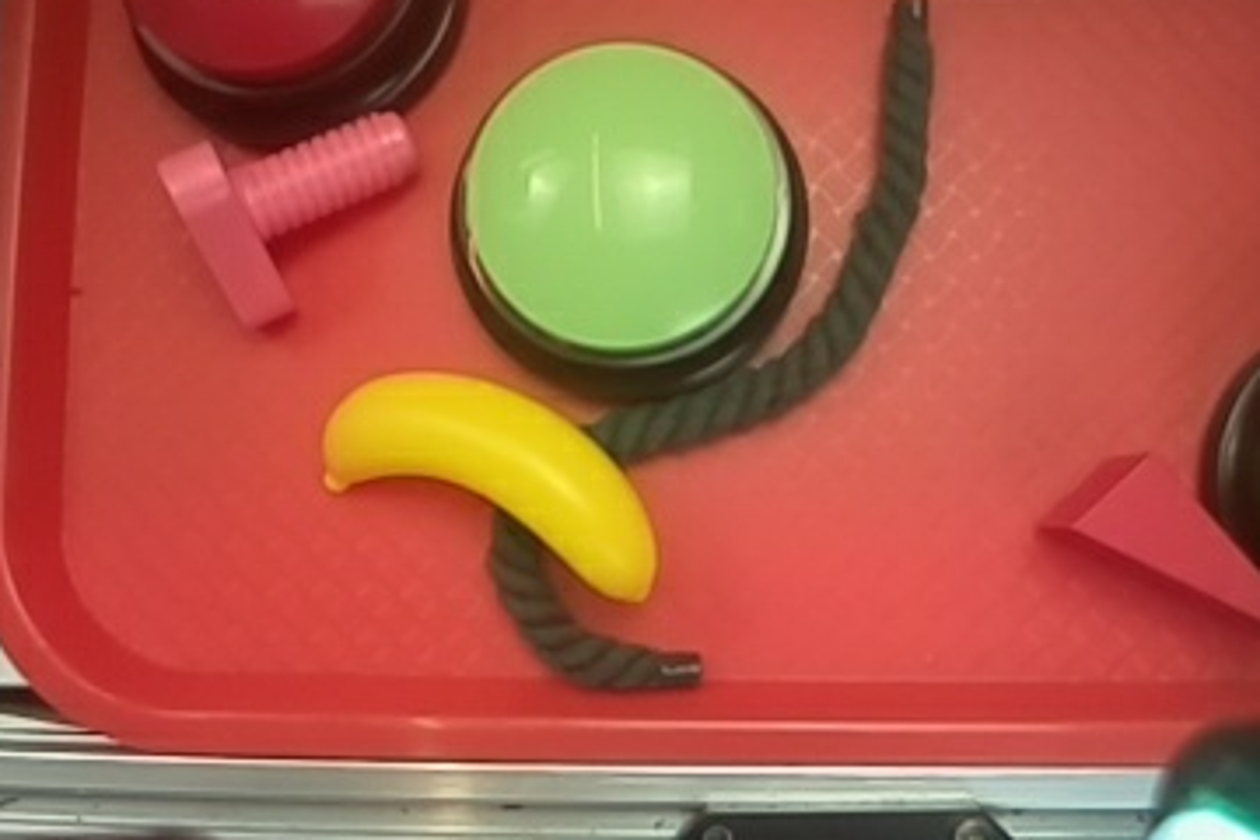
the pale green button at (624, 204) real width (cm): 7
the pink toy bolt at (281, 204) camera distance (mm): 267
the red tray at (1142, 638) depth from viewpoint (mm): 282
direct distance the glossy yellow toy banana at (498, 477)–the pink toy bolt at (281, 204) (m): 0.08
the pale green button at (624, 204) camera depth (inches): 10
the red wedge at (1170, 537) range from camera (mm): 268
